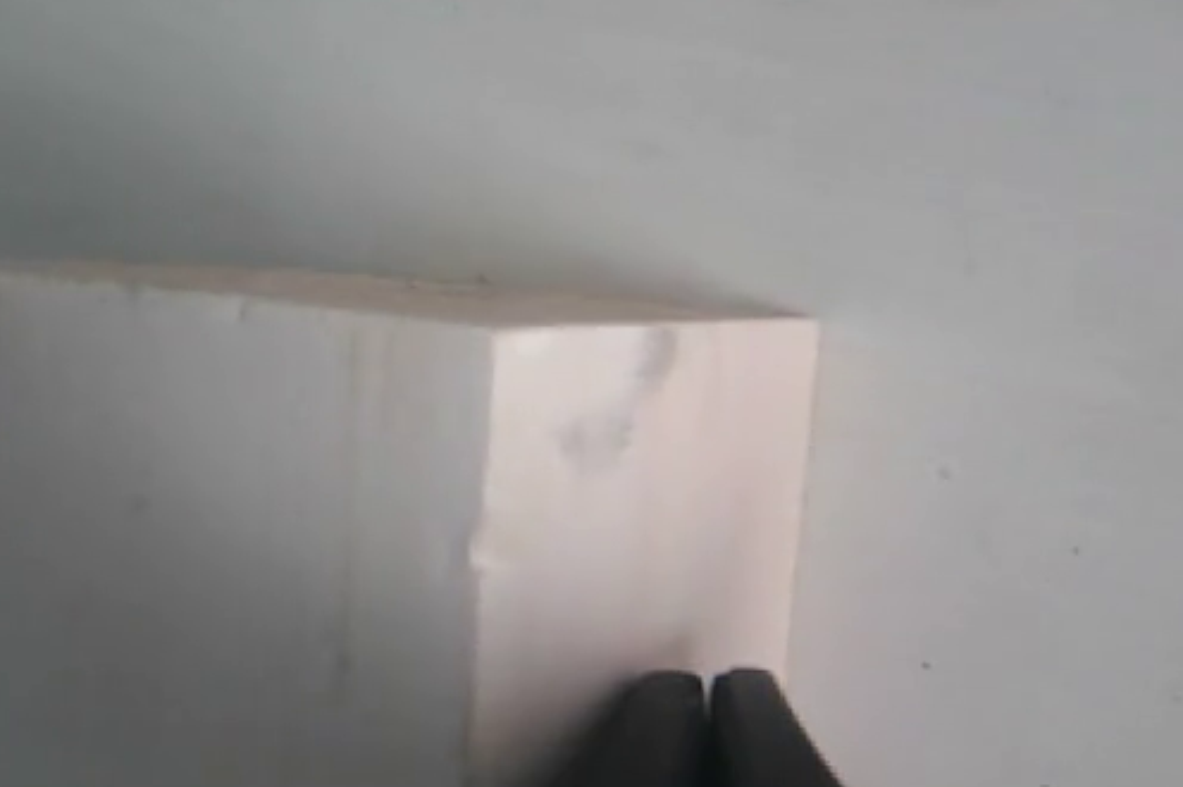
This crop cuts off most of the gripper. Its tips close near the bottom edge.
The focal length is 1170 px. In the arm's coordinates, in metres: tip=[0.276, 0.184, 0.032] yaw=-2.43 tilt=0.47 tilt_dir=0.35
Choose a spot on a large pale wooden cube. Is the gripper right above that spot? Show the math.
Large pale wooden cube: pixel (263, 704)
Going straight down, the gripper lands at: (845, 619)
Gap right in the picture ≈ -0.031 m
Gap up in the picture ≈ 0.012 m (measured parallel to the ground, though from here the point appears below the landing spot)
Picture right, in the arm's axes = (cos(yaw), sin(yaw)) = (cos(-2.43), sin(-2.43)) = (-0.757, -0.653)
Picture up, in the arm's axes = (-sin(yaw), cos(yaw)) = (0.653, -0.757)
Move = gap right * picture right + gap up * picture up = -0.031 * (-0.757, -0.653) + 0.012 * (0.653, -0.757) = (0.031, 0.011) m
Goal = tip + move = (0.276, 0.184) + (0.031, 0.011) = (0.307, 0.195) m
Length of the move = sqrt(0.031^2 + 0.011^2) = 0.033 m
Lined up (within 0.02 m)? 0.033 >= 0.02, so no
